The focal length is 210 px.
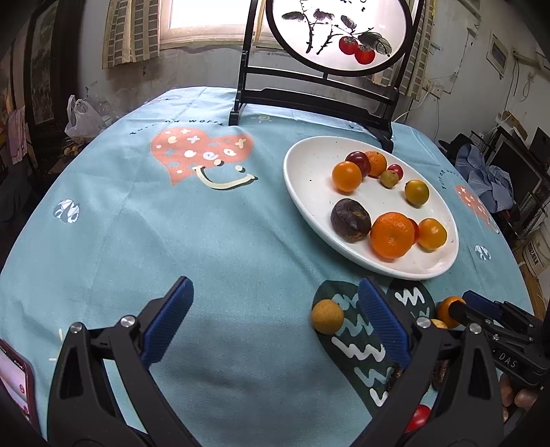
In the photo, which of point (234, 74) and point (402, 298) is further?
point (234, 74)

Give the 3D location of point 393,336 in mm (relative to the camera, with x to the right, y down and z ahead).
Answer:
(49, 49, 67)

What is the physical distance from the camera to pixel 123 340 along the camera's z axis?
5.1 cm

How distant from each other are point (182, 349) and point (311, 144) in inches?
11.55

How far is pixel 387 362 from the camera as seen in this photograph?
129 millimetres

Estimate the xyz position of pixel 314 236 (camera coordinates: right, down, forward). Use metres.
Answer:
(0.039, 0.019, 0.209)

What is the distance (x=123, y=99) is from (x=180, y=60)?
0.43 metres

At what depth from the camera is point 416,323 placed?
0.06 metres

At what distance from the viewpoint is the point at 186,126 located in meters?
0.32

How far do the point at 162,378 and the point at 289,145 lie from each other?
333 millimetres

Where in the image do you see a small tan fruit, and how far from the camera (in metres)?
(327, 316), 0.138 metres

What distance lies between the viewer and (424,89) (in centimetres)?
81.9

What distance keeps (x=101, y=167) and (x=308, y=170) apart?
295 millimetres

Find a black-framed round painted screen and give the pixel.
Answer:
[337,34]

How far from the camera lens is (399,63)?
0.32 m

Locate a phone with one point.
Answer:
(15, 382)

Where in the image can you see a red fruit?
[418,416]

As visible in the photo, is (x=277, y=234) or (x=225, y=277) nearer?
(x=225, y=277)

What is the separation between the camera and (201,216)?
203 mm

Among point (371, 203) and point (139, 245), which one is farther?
point (371, 203)

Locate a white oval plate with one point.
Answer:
(303,193)

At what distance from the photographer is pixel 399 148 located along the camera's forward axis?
0.44 metres
